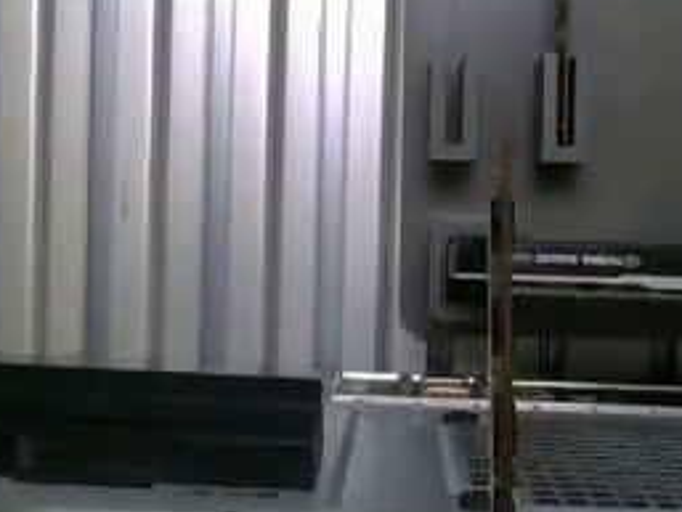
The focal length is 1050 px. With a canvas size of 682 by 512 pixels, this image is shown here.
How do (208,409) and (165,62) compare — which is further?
(165,62)

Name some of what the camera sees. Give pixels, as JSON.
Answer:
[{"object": "ram", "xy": [500, 378]}]

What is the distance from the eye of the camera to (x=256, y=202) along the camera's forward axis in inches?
14.35

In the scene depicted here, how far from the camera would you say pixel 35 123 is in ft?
1.21

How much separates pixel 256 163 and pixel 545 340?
11.7 cm

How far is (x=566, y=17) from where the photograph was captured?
1.124 ft

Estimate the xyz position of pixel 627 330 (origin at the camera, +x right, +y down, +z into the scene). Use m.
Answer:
(0.099, 0.026, 0.354)

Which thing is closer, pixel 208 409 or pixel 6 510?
pixel 6 510

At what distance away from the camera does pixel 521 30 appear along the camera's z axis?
13.74 inches

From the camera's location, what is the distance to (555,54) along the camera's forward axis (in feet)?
1.10

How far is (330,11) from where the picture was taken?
361mm

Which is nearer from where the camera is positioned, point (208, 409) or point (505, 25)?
point (208, 409)

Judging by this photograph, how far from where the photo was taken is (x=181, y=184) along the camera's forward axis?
0.37 metres

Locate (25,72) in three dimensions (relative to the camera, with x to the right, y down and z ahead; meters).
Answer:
(-0.107, -0.063, 0.368)

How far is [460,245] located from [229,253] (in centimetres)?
10.3

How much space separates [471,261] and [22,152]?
0.554ft

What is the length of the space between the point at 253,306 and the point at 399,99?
8.7cm

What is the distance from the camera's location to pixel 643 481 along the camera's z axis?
23.0cm
